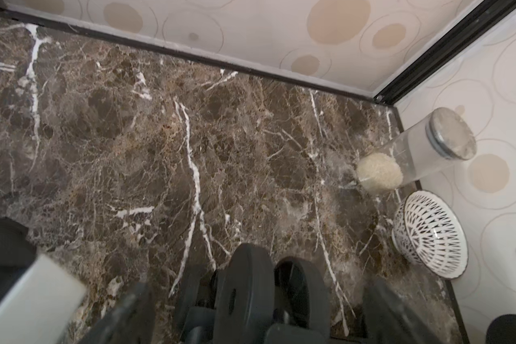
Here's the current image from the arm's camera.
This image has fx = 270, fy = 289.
The distance separating the round black wheel at column 301, row 286 from the fingertips is 0.05 m.
